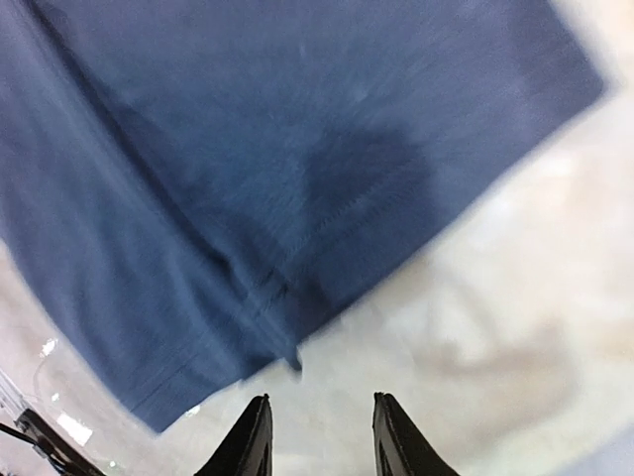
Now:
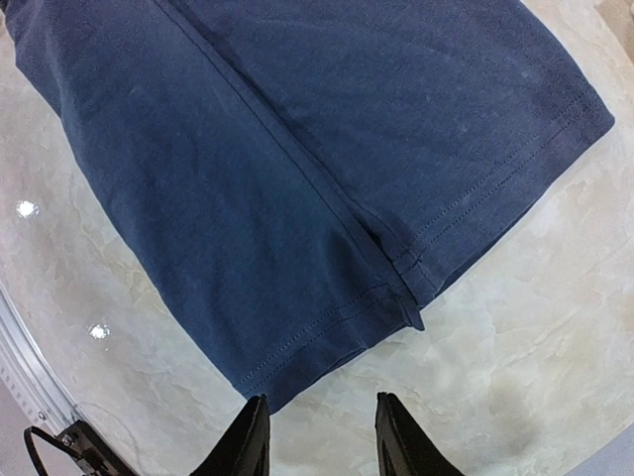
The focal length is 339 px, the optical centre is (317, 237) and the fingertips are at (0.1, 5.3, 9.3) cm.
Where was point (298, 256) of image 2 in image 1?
[156, 270]
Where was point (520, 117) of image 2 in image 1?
[456, 73]
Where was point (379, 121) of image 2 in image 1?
[235, 91]
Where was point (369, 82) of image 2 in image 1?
[219, 36]
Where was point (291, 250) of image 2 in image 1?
[148, 263]
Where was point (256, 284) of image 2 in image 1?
[118, 301]
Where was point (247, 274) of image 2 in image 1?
[108, 290]
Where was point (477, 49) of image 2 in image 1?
out of view
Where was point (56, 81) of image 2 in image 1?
out of view
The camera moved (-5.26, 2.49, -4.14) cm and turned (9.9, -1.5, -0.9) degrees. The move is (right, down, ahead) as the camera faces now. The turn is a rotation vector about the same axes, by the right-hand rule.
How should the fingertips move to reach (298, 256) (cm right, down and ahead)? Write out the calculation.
Same point in image 1: (156, 270)
Lens distortion: too large to triangulate
Estimated depth: about 16.2 cm
Right of the camera = (x - centre x) * depth / focal length = (298 - 317) * 16.2 / 339 = -0.9 cm
Down from the camera = (y - centre y) * depth / focal length = (256 - 237) * 16.2 / 339 = 0.9 cm
From the fingertips = (right, down, depth) - fingertips = (-0.9, 0.9, 16.2) - (0.1, 5.3, 9.3) = (-1.0, -4.4, 6.9) cm
Between the fingers? no
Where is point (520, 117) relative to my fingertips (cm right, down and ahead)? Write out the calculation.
Same point in image 1: (456, 73)
Lens distortion: too large to triangulate
Estimated depth: about 13.9 cm
Right of the camera: about 10.0 cm
Down from the camera: about -5.9 cm
From the fingertips = (right, down, depth) - fingertips = (10.0, -5.9, 13.9) - (0.1, 5.3, 9.3) = (9.9, -11.2, 4.6) cm
Between the fingers? no
